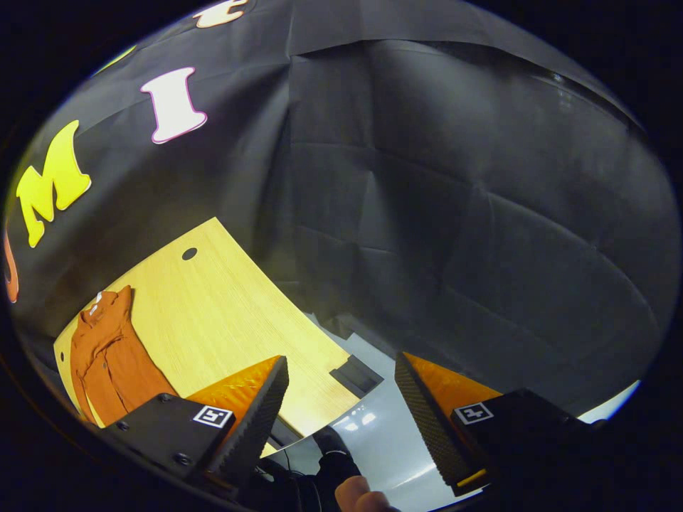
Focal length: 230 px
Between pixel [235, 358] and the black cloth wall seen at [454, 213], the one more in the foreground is pixel [235, 358].
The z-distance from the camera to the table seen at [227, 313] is 44 cm.
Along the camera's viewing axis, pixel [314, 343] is 38 cm out.
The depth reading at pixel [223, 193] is 72 cm.
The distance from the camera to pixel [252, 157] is 72 cm.
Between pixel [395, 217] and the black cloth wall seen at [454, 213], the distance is 19 cm.
